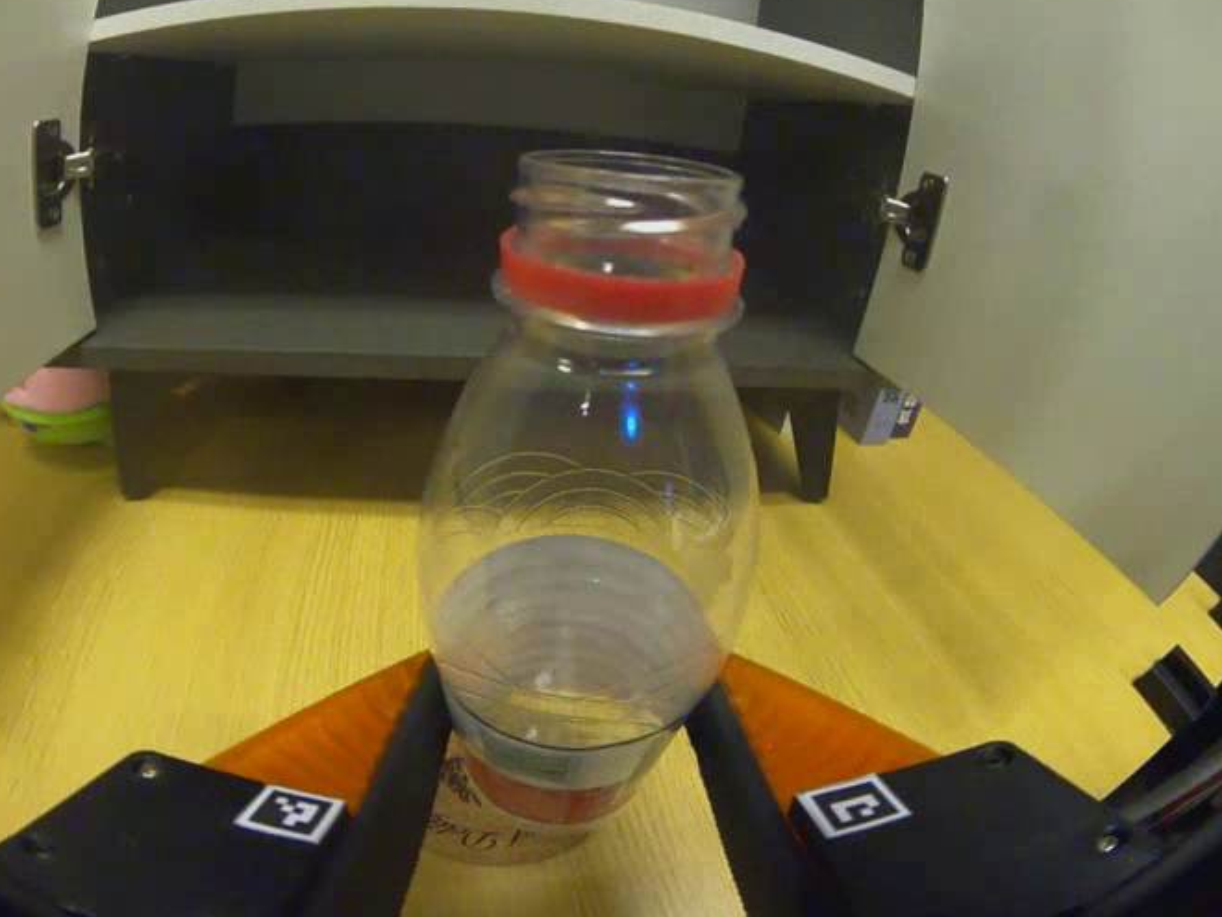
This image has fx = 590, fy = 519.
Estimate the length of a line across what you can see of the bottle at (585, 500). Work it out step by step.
Real size ≈ 5.6 cm
Opposite edges: (424, 500), (756, 500)
Size in pixels = 756 - 424 = 332 px
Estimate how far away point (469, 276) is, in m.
0.40
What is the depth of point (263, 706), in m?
0.20
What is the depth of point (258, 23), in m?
0.22
